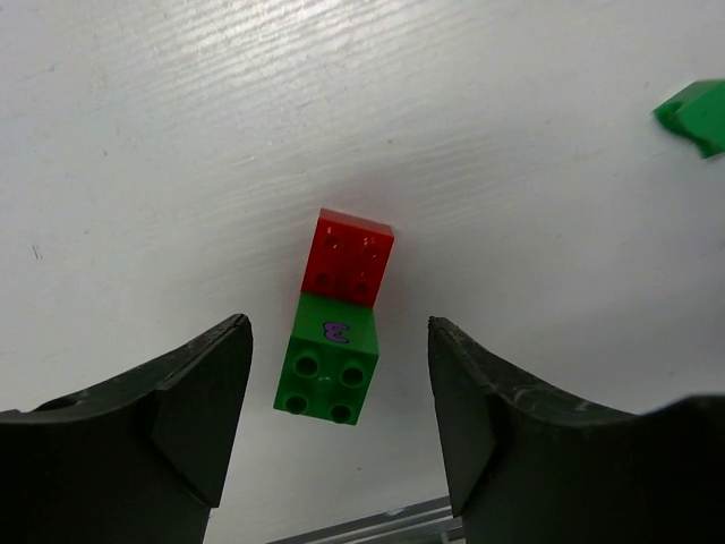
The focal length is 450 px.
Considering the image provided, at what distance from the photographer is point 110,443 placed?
0.214 feet

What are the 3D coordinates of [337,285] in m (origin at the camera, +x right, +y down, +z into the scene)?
(-0.007, 0.004, 0.184)

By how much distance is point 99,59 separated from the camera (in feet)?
0.558

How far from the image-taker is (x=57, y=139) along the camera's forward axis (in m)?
0.181

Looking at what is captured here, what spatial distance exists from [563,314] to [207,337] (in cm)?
16.8

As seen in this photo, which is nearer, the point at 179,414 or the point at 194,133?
the point at 179,414

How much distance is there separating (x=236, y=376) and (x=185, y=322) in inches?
3.67

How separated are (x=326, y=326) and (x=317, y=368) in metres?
0.017

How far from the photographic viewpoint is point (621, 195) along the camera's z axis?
7.58 inches

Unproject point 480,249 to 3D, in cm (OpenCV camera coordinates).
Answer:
(5.7, -1.2, 20.1)

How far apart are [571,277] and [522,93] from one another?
86 millimetres

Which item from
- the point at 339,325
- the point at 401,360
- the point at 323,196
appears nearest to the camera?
the point at 339,325

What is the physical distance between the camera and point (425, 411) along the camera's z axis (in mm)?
232

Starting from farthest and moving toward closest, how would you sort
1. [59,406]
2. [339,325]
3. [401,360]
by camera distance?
[401,360], [339,325], [59,406]

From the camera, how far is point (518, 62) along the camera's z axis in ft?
0.568

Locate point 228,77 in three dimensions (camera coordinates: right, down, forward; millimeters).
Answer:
(-49, -78, 173)

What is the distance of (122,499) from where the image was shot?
0.070 meters

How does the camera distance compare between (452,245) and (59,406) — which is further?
(452,245)

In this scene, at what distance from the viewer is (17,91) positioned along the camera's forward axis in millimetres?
174

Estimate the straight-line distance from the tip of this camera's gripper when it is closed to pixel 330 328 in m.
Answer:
0.014

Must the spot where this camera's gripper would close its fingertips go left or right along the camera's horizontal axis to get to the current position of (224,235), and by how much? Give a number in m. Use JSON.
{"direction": "left", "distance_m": 0.052}

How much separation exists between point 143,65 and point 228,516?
0.238 meters

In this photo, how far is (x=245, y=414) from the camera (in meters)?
0.231

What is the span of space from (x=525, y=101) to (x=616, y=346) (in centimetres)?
12.9

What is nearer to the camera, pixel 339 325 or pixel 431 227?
pixel 339 325

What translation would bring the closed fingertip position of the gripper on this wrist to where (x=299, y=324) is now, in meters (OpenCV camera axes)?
(-0.014, 0.001, 0.009)

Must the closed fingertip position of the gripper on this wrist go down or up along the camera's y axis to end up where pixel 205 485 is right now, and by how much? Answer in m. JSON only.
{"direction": "down", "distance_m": 0.033}
